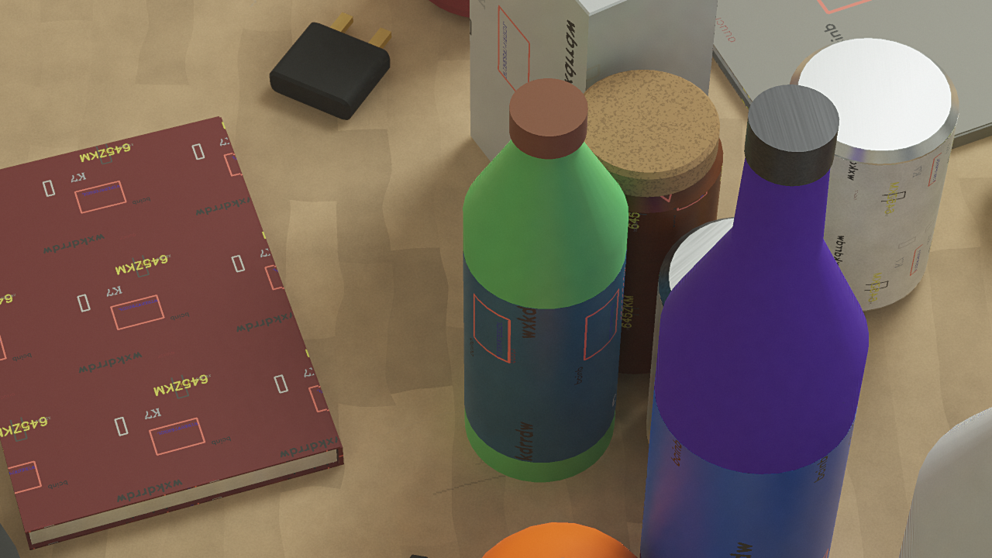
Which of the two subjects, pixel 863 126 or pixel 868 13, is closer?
pixel 863 126

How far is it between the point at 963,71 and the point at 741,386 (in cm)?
40.4

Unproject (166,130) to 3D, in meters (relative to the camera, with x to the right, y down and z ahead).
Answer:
(-0.157, -0.071, 1.231)

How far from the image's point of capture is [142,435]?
1120 millimetres

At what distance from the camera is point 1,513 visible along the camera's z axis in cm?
111.1

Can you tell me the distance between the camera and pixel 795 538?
0.984m

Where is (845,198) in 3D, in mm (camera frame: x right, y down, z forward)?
(151, -35, 1118)

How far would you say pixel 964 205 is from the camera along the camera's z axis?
122.2 centimetres

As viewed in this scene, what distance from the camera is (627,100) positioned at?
1.077m

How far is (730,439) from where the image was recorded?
0.930 m

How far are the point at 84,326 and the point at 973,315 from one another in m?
0.403

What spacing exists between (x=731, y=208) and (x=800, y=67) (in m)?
0.110

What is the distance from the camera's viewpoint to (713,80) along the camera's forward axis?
1.272 metres

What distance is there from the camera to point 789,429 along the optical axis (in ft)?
3.029

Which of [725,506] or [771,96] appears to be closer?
[771,96]

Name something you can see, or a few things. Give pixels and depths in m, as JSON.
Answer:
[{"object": "plug", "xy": [332, 67], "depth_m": 1.256}, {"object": "book", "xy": [146, 337], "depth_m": 1.153}]

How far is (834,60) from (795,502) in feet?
0.808

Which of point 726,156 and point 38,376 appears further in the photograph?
point 726,156
